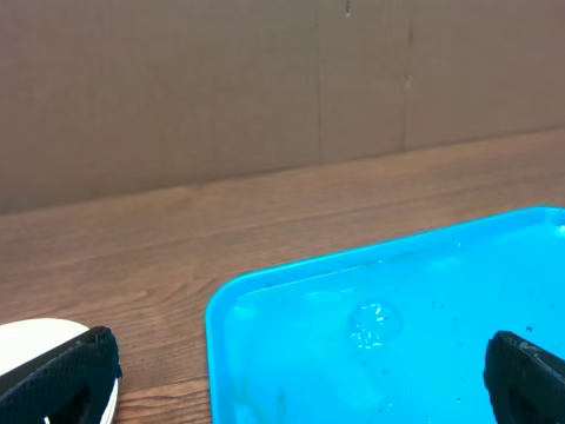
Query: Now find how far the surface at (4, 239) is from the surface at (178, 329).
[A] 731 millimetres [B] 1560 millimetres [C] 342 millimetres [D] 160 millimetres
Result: C
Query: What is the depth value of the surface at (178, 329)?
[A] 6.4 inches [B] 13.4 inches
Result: B
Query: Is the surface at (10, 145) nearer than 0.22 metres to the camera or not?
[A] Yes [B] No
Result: B
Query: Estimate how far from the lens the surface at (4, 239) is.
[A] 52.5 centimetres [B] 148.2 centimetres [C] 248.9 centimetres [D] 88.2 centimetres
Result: A
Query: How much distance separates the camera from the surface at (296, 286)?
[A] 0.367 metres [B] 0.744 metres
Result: A
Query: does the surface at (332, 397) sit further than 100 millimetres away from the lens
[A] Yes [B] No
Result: A
